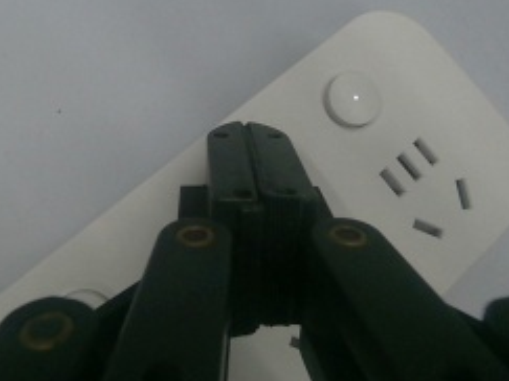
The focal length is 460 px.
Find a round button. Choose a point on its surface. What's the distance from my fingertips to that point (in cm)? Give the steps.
Where the fingertips would meet: pixel (228, 160), depth ≈ 11.2 cm
Round button: pixel (350, 97), depth ≈ 12.2 cm
Ahead = object depth - fingertip depth = 12.2 - 11.2 = 1.0 cm
Right of the fingertips ≈ 3.4 cm
Down from the fingertips ≈ -1.6 cm
Total distance = √(ahead² + right² + down²) = √(1.0² + 3.4² + (-1.6)²) = 3.9 cm
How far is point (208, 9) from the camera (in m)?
0.157
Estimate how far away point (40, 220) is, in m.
0.135
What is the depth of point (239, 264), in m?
0.076
